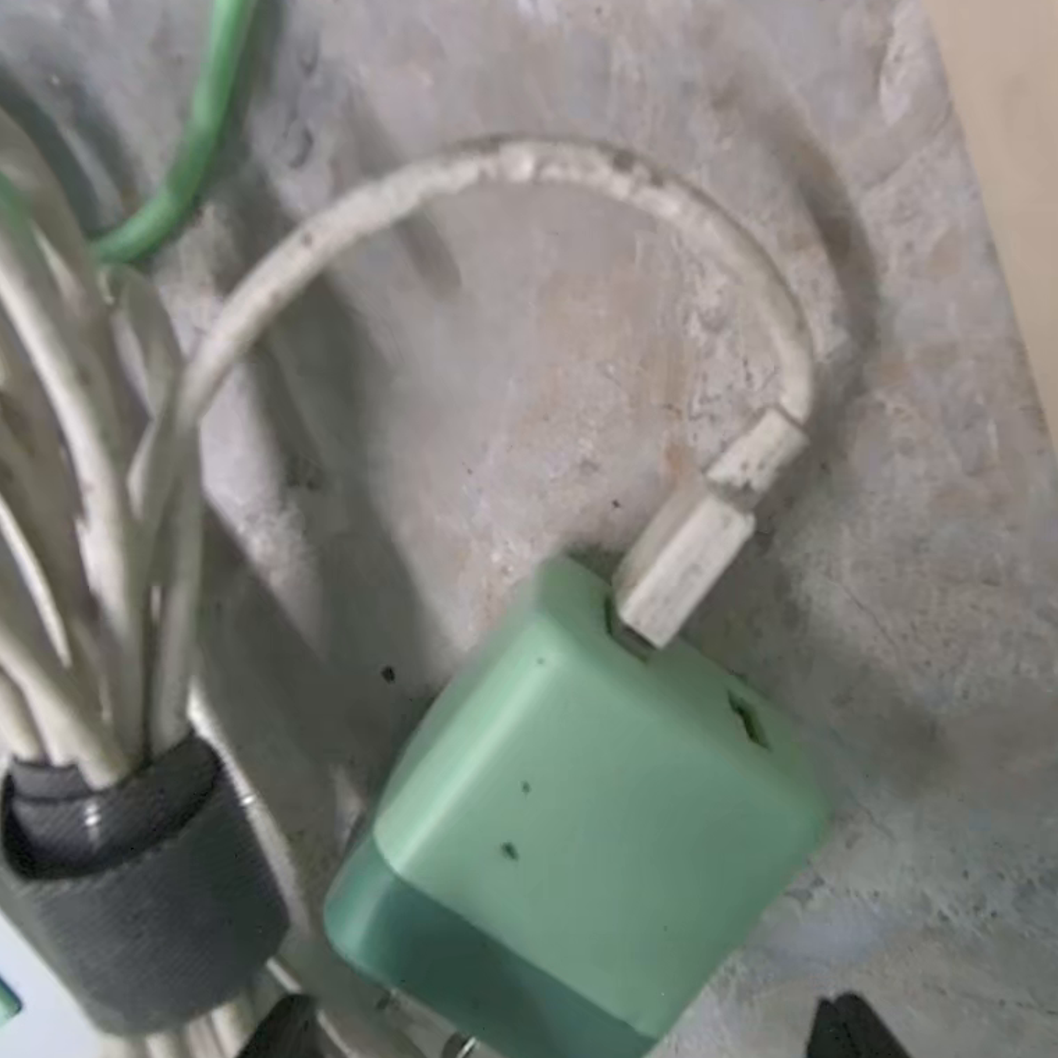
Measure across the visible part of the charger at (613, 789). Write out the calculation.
Real size ~ 5.0 cm
Edges: (443, 1019), (711, 659)
Apparent size = sqrt((711 - 443)**2 + (1019 - 659)**2) = 449 px
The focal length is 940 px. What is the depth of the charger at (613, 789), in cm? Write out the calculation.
Depth = focal length * real size / apparent size = 940 * 5.0 / 449 = 10.5 cm
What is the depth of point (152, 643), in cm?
9.7
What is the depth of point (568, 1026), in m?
0.109
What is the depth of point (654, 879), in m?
0.104
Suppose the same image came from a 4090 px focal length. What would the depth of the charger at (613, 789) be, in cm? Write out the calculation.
Depth = focal length * real size / apparent size = 4090 * 5.0 / 449 = 45.5 cm
